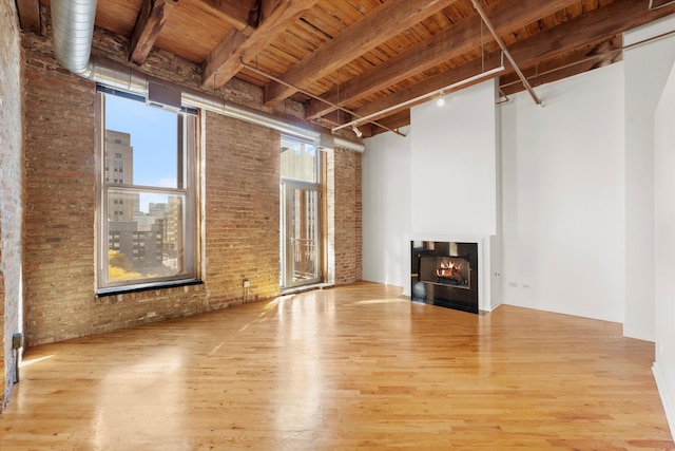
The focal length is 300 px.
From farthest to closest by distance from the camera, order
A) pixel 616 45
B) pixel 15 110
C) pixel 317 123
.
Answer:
1. pixel 317 123
2. pixel 616 45
3. pixel 15 110

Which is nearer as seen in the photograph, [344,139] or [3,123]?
[3,123]

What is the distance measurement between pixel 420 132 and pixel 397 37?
6.19 ft

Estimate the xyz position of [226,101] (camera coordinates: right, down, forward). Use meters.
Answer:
(-1.69, -1.88, 4.55)

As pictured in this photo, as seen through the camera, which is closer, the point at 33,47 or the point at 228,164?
the point at 33,47

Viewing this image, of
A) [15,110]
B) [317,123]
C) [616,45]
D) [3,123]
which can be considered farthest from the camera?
[317,123]

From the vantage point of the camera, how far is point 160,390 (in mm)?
2404

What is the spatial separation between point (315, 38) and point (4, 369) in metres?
4.47

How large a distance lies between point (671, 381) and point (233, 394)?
317 cm

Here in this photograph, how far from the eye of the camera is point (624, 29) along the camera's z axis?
3.36m

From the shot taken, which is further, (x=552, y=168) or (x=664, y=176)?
(x=552, y=168)

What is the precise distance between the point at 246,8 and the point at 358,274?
5.55 metres

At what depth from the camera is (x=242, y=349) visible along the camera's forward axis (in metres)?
3.23

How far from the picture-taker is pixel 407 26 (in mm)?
3271

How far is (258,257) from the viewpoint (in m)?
5.28

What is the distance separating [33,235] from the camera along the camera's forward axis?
10.6ft

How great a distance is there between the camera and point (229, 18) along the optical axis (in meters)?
3.08

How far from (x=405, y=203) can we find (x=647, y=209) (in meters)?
3.81

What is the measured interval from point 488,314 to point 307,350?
292cm

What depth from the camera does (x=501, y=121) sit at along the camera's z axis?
512 centimetres

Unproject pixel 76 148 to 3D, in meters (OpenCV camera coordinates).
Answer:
(-3.05, -0.90, 3.50)

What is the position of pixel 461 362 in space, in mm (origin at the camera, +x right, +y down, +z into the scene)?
(1194, 1321, 2887)

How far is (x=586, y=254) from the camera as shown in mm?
4352
